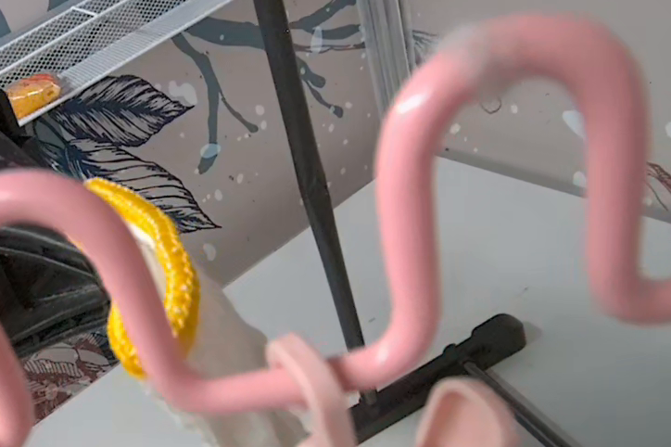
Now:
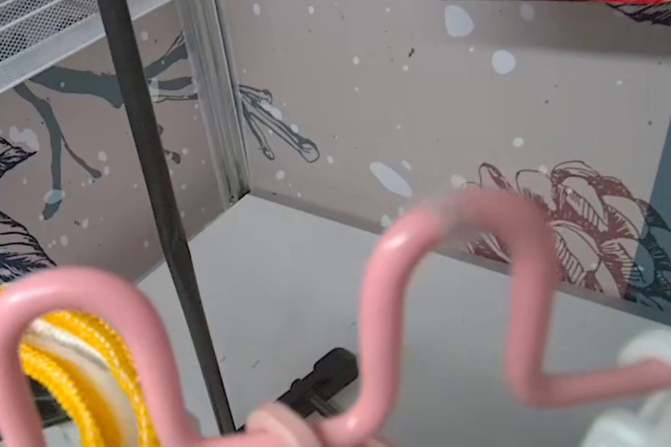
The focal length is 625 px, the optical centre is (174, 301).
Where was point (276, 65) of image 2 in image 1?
[455, 5]
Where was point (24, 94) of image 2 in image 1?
[184, 47]
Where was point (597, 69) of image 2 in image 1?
out of view
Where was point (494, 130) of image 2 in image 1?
out of view
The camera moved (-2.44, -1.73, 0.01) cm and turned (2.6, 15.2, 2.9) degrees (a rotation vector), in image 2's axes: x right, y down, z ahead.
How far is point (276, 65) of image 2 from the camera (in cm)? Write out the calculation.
Match in image 1: (455, 5)
Lens distortion: small, but non-square pixels can throw off triangulation
Depth ≈ 85.6 cm
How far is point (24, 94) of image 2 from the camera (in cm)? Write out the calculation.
Match in image 1: (184, 47)
Lens distortion: small, but non-square pixels can throw off triangulation
Depth ≈ 75.9 cm
